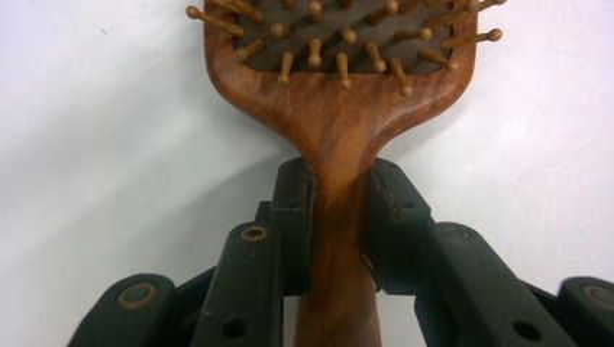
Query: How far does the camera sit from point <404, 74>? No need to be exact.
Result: approx. 0.08 m
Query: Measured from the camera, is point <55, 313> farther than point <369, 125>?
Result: yes
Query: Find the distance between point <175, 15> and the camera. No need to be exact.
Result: approx. 0.11 m
